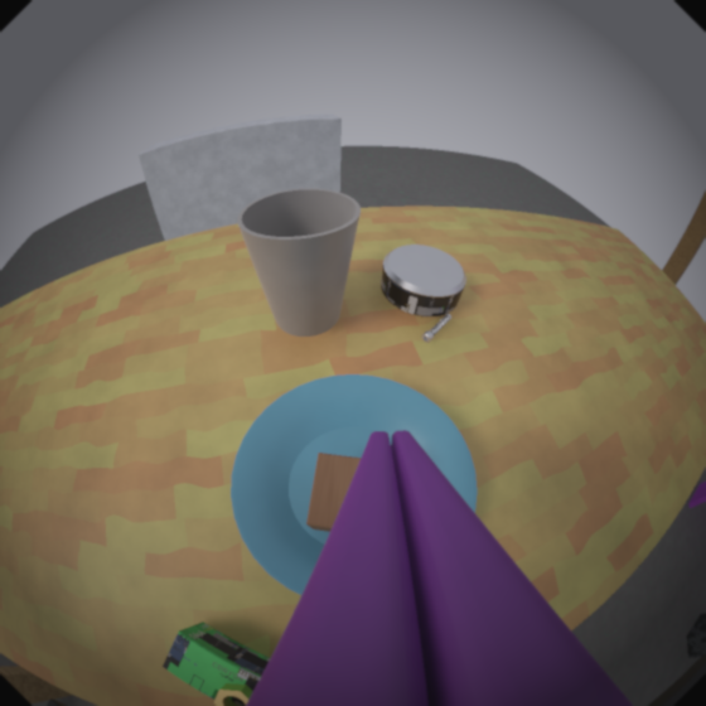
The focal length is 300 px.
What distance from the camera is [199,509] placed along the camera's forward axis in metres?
0.162

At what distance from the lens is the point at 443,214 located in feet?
1.425

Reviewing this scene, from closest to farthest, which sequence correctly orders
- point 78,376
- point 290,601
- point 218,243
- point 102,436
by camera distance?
1. point 290,601
2. point 102,436
3. point 78,376
4. point 218,243

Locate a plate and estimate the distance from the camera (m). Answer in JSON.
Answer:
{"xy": [335, 429], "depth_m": 0.203}

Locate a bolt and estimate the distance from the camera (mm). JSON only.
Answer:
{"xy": [435, 329], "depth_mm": 262}

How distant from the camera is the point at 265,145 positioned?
0.953m

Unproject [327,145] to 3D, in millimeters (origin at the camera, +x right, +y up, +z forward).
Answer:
(-108, 863, 1022)

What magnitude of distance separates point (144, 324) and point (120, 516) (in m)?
0.197

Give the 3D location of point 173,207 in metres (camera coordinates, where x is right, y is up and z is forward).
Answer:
(-0.786, 0.637, 1.022)

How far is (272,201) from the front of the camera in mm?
218

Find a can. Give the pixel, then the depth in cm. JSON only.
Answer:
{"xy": [422, 280], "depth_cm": 26.1}

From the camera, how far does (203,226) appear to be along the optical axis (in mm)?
1147

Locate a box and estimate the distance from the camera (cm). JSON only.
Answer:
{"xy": [217, 651], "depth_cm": 8.7}

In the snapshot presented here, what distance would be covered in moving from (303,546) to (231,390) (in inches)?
5.18

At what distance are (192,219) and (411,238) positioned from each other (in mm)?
1170

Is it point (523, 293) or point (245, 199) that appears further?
point (245, 199)

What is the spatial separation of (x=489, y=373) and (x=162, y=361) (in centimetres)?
29.8

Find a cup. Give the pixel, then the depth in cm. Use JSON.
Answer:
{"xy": [304, 261], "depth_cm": 18.5}

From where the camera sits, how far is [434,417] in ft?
0.639

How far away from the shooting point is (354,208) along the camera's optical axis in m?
0.203

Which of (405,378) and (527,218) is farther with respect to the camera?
(527,218)

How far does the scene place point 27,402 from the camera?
187mm
